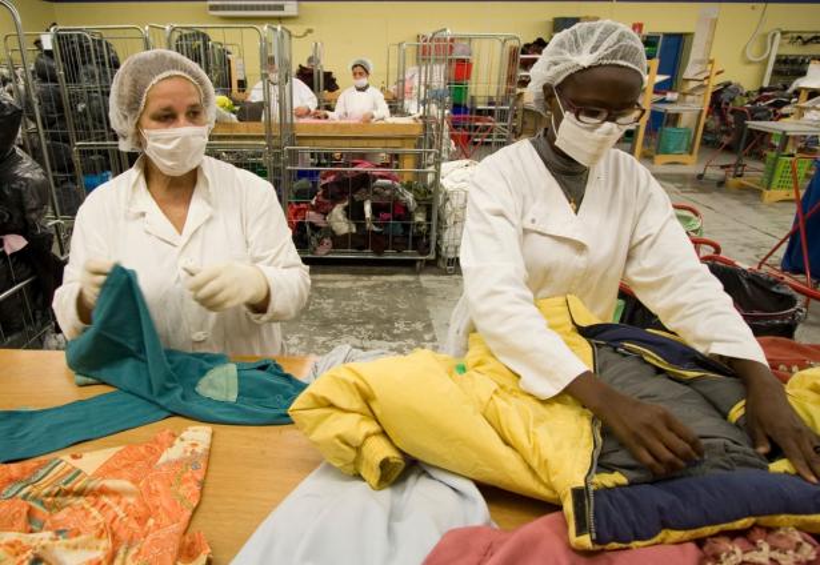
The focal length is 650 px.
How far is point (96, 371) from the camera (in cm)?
122.7
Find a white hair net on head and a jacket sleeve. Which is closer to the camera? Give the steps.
White hair net on head: at (586, 53), depth ≈ 123.1 cm
Jacket sleeve: at (510, 289), depth ≈ 109.9 cm
Comparison: 109.9 < 123.1
Closer to the camera: jacket sleeve
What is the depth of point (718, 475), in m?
0.87
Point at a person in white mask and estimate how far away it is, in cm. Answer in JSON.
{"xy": [184, 223], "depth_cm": 140.9}
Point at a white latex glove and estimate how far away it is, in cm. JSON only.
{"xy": [228, 285], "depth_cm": 122.0}
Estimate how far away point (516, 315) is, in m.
1.07
